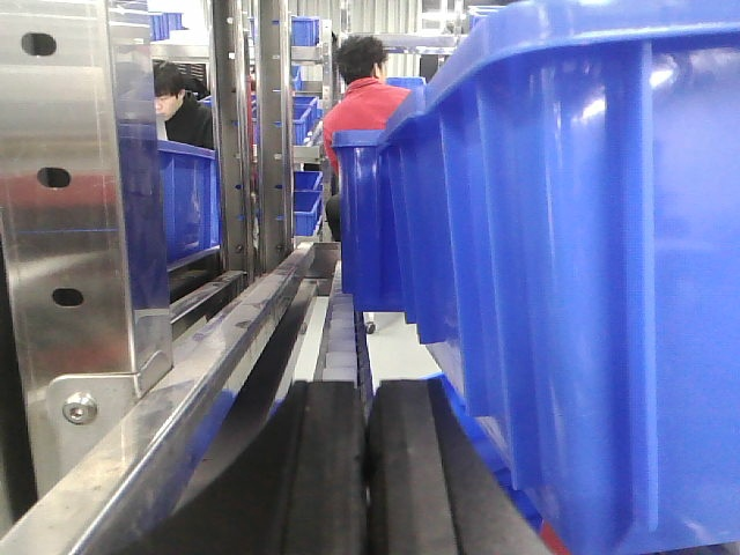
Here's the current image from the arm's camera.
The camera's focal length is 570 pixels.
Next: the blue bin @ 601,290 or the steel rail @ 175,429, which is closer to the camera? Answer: The blue bin
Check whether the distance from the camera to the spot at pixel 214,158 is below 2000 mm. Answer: Yes
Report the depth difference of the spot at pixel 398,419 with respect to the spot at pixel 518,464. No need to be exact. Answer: -118 mm
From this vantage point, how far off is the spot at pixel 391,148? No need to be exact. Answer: 419 mm
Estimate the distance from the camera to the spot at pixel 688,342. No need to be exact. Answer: 175 mm
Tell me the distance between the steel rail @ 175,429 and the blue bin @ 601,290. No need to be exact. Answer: 172 mm
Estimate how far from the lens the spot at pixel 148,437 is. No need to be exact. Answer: 232 mm
